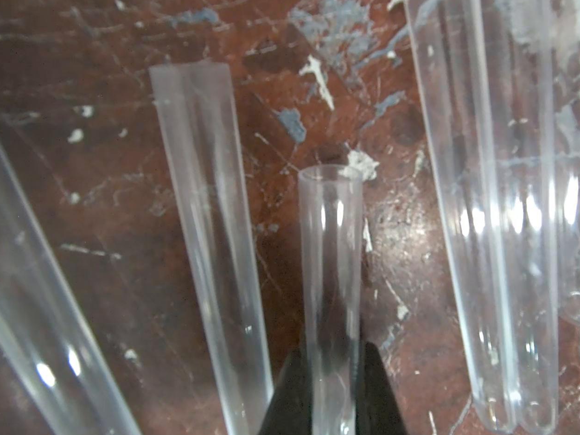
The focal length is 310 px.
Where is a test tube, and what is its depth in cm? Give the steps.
Pixel: (338, 325)
Opposite edges: (305, 314), (359, 313)
Size in the image = √((359 − 305)² + (314 − 313)²) = 54 px
Real size ≈ 1.6 cm
Depth = focal length × real size / size in the image = 310 × 1.6 / 54 = 9.2 cm
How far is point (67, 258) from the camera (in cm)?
7.9
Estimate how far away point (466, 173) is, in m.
0.085
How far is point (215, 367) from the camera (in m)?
0.094
